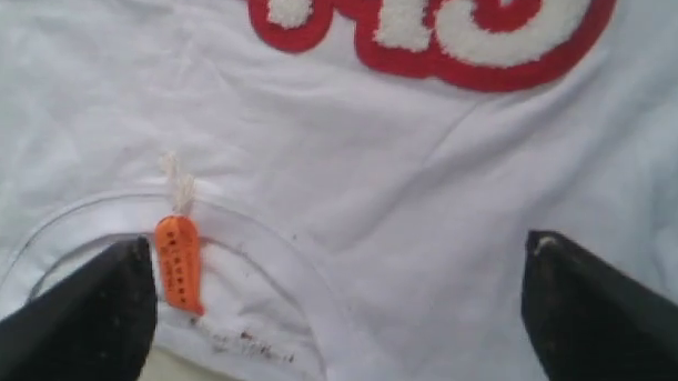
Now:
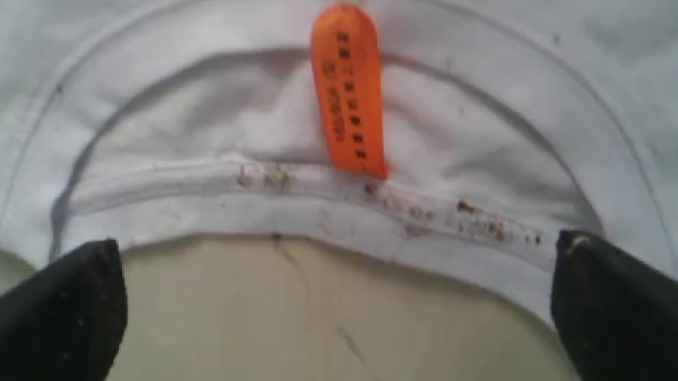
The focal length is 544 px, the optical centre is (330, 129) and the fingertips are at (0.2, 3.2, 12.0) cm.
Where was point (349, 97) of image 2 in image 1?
[176, 267]
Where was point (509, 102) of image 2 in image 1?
[271, 272]
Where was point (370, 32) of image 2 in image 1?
[189, 229]
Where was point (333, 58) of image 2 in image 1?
[166, 245]
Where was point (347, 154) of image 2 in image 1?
[176, 299]
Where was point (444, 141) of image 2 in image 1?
[237, 292]
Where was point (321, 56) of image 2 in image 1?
[159, 244]
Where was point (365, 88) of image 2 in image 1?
[187, 261]
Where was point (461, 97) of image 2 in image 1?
[247, 266]
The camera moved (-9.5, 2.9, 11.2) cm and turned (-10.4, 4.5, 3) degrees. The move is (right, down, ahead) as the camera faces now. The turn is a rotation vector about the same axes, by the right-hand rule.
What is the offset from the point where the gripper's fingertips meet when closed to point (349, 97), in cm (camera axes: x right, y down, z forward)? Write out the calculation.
Same point in image 1: (176, 267)
Lens distortion: small
With the camera's turn undone = (176, 267) rotated by (10.4, -4.5, -3) degrees = (139, 176)
Shift in x = 139 − 349 = -210 px
Pixels from centre = 139 − 330 = -191 px
Depth = (focal length × move right − pixels from centre × move ahead) ÷ shift = (544 × (-9.5) − (-191) × 11.2) ÷ (-210) = (-5168 − (-2139.2)) ÷ (-210) = -3028.8 ÷ (-210) = 14.4 cm
Right of the camera = (x − centre x) × depth ÷ focal length = (349 − 330) × 14.4 ÷ 544 = 0.5 cm
Down from the camera = (y − centre y) × depth ÷ focal length = (97 − 129) × 14.4 ÷ 544 = -0.8 cm
From the fingertips = (right, down, depth) − fingertips = (0.5, -0.8, 14.4) − (0.2, 3.2, 12.0) = (0.3, -4.0, 2.4) cm
Between the fingers? no
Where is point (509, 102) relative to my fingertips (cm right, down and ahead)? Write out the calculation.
Same point in image 1: (271, 272)
Lens distortion: small
With the camera's turn undone = (271, 272) rotated by (10.4, -4.5, -3) degrees = (235, 175)
Shift in x = 235 − 509 = -274 px
Pixels from centre = 235 − 330 = -95 px
Depth = (focal length × move right − pixels from centre × move ahead) ÷ shift = (544 × (-9.5) − (-95) × 11.2) ÷ (-274) = (-5168 − (-1064)) ÷ (-274) = -4104 ÷ (-274) = 15.0 cm
Right of the camera = (x − centre x) × depth ÷ focal length = (509 − 330) × 15.0 ÷ 544 = 4.9 cm
Down from the camera = (y − centre y) × depth ÷ focal length = (102 − 129) × 15.0 ÷ 544 = -0.7 cm
From the fingertips = (right, down, depth) − fingertips = (4.9, -0.7, 15.0) − (0.2, 3.2, 12.0) = (4.7, -3.9, 3.0) cm
Between the fingers? no
